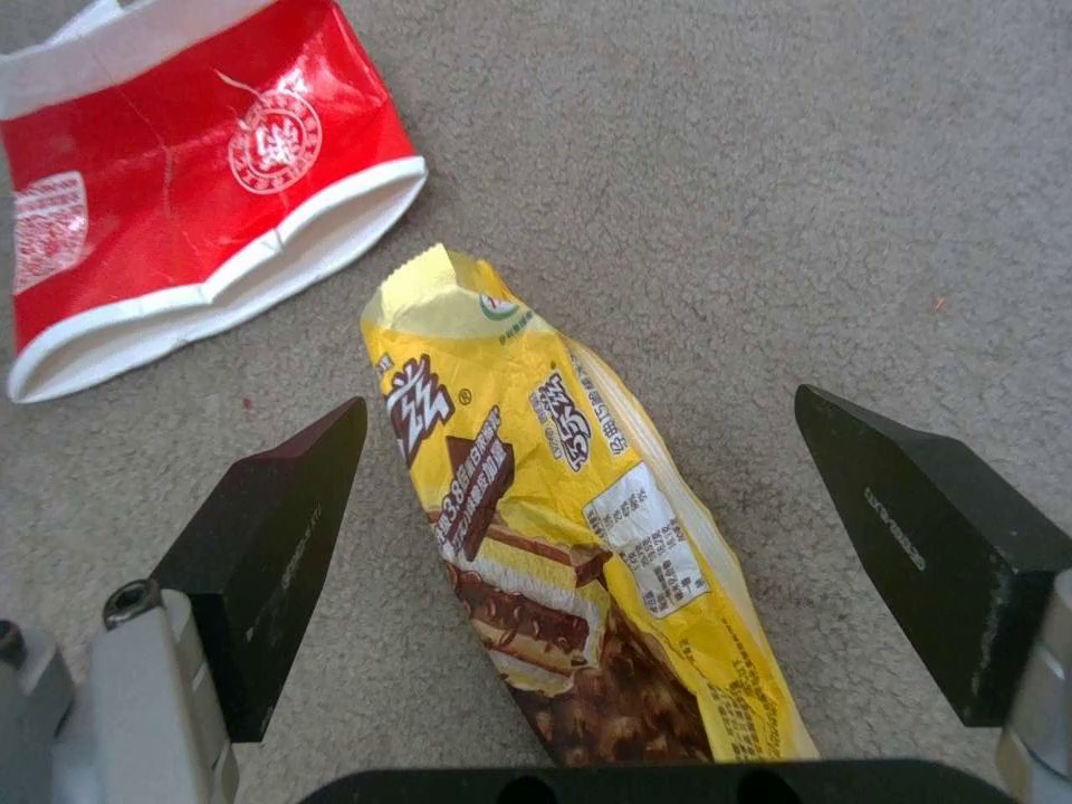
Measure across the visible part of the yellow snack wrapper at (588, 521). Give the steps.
Actual size ≈ 7.2 cm
Edge pixels: (457, 596), (678, 471)
Apparent size = √((678 - 457)² + (596 - 471)²) = 254 px
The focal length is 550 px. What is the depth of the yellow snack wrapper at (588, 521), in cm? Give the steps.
Depth = focal length × actual size / apparent size = 550 × 7.2 / 254 = 15.6 cm
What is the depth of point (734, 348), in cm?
19.5
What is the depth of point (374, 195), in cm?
21.0
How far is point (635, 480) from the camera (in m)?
0.160
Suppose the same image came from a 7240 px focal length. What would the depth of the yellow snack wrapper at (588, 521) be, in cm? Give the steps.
Depth = focal length × actual size / apparent size = 7240 × 7.2 / 254 = 205.2 cm
